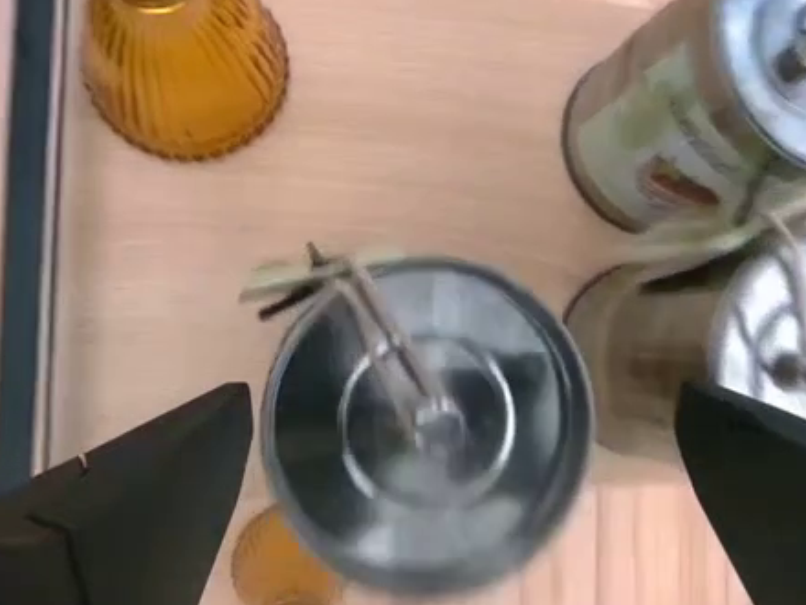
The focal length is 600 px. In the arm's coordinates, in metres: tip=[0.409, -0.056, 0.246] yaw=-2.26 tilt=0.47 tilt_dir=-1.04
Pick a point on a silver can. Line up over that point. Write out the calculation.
Silver can: at (431, 420)
Spot straight below the gripper: (438, 396)
Error right in the image ≈ -0.002 m
Error up in the image ≈ -0.005 m
Image right, in the arm's axes = (cos(yaw), sin(yaw)) = (cos(-2.26), sin(-2.26)) = (-0.636, -0.772)
Image up, in the arm's axes = (-sin(yaw), cos(yaw)) = (0.772, -0.636)
Move = error right × image right + error up × image up = -0.002 × (-0.636, -0.772) + (-0.005) × (0.772, -0.636) = (-0.003, 0.005) m
Goal = tip + move = (0.409, -0.056) + (-0.003, 0.005) = (0.406, -0.051) m
Length of the move = √((-0.003)² + 0.005²) = 0.006 m
Already lined up (within 0.02 m)? 0.006 < 0.02, so yes
